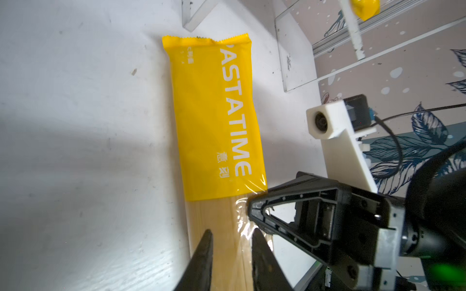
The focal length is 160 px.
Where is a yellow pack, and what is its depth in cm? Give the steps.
Location: (217, 126)
Edges: (206, 38), (223, 196)
Span in pixels = sqrt((223 - 206)^2 + (196 - 38)^2) = 159 px
True span: about 14.6 cm
Distance = focal length * true span / span in pixels = 160 * 14.6 / 159 = 14.7 cm
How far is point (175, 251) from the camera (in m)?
0.157
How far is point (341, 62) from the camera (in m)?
0.704
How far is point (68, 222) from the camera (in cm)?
11.0
